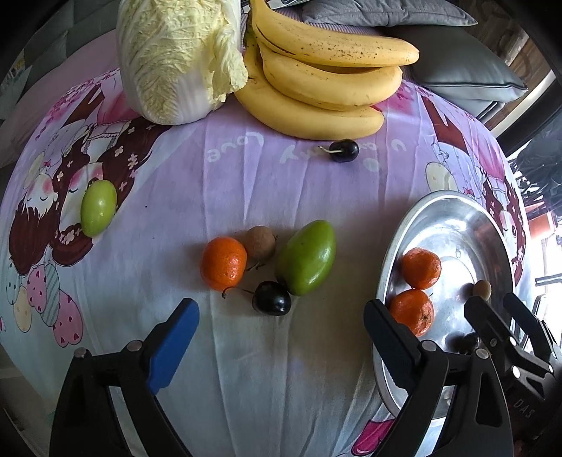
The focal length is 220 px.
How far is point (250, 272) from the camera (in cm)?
15.7
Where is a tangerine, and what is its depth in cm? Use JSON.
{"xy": [225, 257], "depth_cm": 13.2}
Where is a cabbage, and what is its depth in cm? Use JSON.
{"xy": [164, 89], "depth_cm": 11.9}
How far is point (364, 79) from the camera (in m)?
0.147
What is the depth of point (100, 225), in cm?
14.2
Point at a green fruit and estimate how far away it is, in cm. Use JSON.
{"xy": [303, 264], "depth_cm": 13.5}
